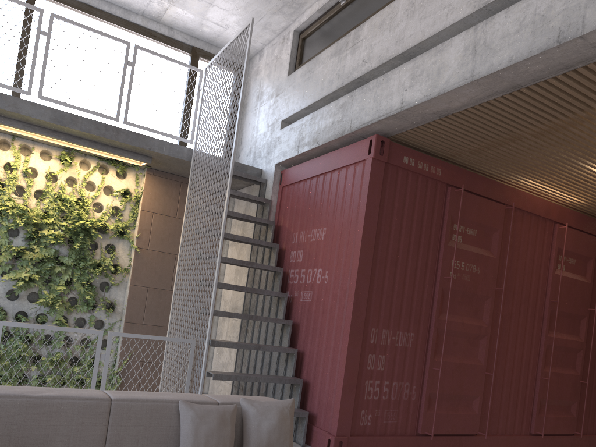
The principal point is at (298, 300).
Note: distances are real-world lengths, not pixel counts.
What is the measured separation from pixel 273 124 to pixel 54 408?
16.5ft

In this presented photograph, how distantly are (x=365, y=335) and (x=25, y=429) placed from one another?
10.3ft

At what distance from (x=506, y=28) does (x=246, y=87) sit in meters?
4.88

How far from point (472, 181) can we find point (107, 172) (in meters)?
4.67

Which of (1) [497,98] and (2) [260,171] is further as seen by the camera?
(2) [260,171]

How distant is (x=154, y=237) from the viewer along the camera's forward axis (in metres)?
6.89

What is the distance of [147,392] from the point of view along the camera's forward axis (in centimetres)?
308

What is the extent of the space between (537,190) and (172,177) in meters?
4.69

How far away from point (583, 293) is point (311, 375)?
3.93 metres

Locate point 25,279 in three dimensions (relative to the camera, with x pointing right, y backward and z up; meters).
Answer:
(-3.28, -6.15, 0.26)

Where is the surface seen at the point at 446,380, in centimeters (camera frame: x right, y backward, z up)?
(159, -545, -86)

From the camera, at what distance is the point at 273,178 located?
6.46m

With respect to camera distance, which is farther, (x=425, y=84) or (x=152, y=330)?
(x=152, y=330)

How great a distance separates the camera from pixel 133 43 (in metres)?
6.87

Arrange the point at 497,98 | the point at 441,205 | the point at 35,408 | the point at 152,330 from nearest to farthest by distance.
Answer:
the point at 35,408 → the point at 497,98 → the point at 441,205 → the point at 152,330

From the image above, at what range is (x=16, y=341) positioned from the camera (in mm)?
6235

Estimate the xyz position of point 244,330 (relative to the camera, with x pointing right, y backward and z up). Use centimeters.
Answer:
(-70, -660, -39)

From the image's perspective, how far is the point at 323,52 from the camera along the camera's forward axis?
18.9ft

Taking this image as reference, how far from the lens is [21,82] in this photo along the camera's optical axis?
620 cm

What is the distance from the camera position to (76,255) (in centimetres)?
654

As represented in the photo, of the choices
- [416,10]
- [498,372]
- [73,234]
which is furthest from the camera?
[73,234]

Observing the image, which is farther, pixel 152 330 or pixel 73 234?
pixel 152 330

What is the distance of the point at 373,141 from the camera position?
4885 millimetres
